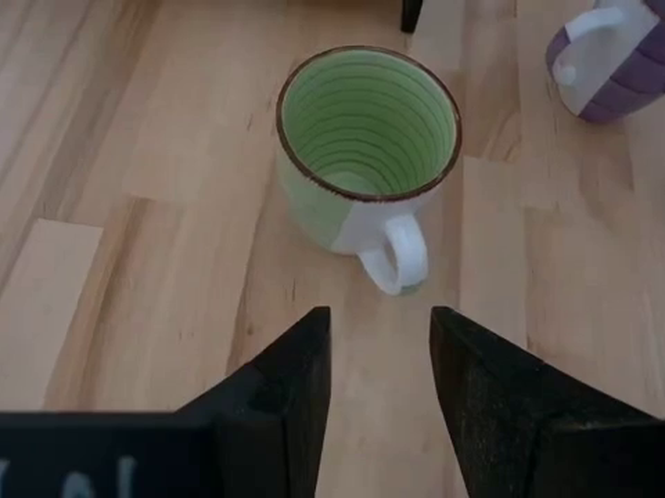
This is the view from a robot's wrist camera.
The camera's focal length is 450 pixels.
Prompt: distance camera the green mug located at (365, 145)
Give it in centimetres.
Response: Close to 27.0 cm.

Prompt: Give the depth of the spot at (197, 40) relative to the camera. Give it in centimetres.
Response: Close to 34.9 cm.

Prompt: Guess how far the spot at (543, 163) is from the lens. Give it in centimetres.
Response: Around 34.2 cm.

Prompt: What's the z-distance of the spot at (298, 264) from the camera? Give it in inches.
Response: It's 11.4 in away.

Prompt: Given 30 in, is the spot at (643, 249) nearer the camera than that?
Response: Yes.

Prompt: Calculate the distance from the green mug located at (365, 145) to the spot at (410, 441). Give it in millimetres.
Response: Somewhere around 177 mm.

